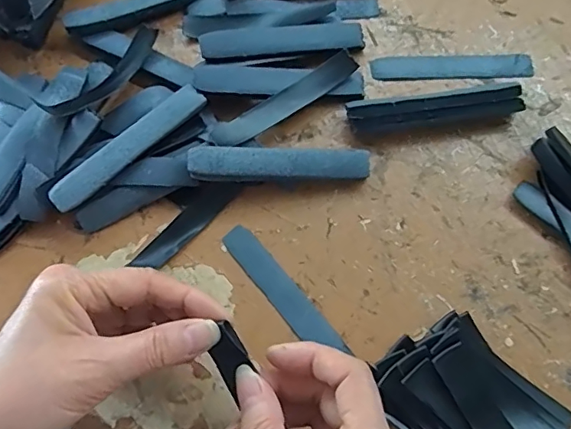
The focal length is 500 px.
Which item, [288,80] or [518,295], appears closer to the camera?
[518,295]

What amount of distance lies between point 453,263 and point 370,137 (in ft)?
0.33

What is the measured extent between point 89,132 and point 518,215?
0.942ft

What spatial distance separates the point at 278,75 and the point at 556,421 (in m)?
0.27

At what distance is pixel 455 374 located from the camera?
27.7cm

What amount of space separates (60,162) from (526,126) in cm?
31.6

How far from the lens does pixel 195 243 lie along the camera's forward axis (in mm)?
329

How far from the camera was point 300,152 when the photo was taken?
32.6 cm

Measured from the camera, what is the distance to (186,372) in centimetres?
30.3

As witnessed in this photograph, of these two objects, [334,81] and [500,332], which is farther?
[334,81]

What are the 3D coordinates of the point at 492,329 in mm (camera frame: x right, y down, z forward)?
(126, 70, 306)

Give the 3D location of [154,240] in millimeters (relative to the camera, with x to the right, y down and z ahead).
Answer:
(-86, 17, 330)

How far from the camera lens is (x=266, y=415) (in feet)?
0.76

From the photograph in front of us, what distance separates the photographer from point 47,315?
23.4 centimetres

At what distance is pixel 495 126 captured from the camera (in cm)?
35.3

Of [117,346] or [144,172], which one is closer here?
[117,346]

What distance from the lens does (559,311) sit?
0.31 meters

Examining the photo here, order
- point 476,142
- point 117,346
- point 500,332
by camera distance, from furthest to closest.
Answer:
point 476,142
point 500,332
point 117,346

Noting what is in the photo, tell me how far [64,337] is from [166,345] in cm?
4.6

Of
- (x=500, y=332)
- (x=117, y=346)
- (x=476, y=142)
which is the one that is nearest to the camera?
(x=117, y=346)

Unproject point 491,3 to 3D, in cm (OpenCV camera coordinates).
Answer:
(15.9, -16.2, 38.7)

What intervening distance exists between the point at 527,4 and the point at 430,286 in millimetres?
238

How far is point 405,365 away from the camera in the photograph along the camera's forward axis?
0.28 meters
